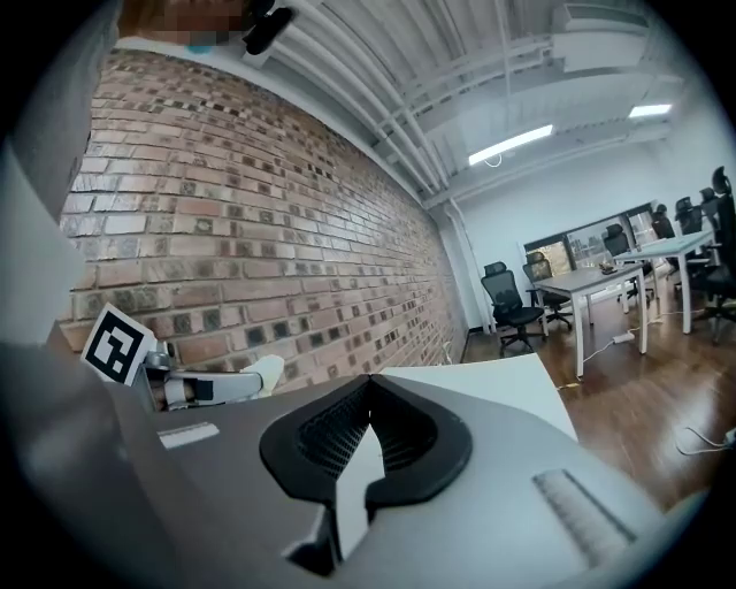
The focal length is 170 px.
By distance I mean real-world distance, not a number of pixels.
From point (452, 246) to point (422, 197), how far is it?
1128 mm

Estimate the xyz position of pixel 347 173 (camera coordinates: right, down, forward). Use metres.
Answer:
(-0.167, -0.764, 1.006)

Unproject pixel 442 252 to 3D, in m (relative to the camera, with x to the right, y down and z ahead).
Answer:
(1.197, -0.639, 2.855)

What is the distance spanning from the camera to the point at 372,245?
0.989 m

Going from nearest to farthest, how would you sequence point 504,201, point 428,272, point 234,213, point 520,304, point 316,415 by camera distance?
point 316,415 → point 234,213 → point 428,272 → point 520,304 → point 504,201

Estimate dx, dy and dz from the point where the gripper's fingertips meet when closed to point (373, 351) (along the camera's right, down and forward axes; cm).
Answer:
(0.7, 22.3, 63.4)

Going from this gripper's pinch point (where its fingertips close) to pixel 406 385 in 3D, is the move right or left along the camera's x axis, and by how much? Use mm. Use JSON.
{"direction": "right", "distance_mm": 26}

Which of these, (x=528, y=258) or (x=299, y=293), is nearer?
(x=299, y=293)

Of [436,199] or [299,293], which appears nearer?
[299,293]

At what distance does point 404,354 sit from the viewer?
3.101 feet

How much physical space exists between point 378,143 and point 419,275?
1791 millimetres

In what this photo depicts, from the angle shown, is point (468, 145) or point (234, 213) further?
point (468, 145)

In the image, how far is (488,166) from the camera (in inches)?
88.22

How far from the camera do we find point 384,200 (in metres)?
1.375

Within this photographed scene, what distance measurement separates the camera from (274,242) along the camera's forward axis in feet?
1.637

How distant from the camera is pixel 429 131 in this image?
1.459 meters

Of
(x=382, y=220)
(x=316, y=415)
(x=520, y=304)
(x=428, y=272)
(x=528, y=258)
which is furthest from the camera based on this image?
(x=528, y=258)

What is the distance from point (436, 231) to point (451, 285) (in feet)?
3.629

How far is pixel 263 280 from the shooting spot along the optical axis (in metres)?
0.447

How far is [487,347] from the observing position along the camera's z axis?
2165 mm

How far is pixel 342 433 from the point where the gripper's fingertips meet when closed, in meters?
0.040

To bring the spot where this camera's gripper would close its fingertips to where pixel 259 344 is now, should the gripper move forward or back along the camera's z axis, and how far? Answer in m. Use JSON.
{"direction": "forward", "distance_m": 0.283}

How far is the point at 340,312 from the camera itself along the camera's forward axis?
65.7 cm

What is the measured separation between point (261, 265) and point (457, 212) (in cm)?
334.1

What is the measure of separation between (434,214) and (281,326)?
3.546 m

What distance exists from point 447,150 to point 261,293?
3116 millimetres

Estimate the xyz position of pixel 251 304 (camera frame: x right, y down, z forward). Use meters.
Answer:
(-0.323, 0.040, 0.402)
